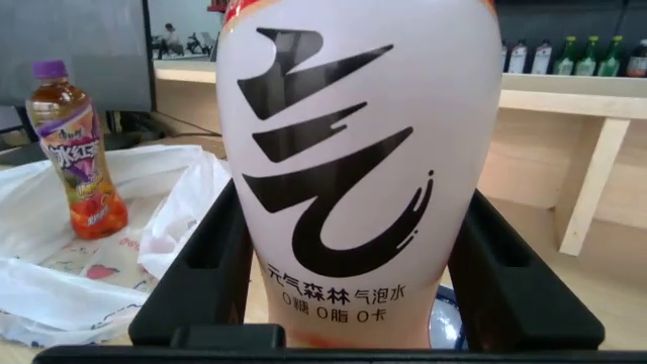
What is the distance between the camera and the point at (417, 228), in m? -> Approximately 0.077 meters
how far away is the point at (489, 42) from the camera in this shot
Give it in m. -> Approximately 0.065 meters
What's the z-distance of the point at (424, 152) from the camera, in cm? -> Approximately 6.8 centimeters
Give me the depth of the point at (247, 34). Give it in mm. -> Approximately 66 millimeters
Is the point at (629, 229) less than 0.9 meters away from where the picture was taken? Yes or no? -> Yes
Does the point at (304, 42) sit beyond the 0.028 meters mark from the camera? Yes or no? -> Yes
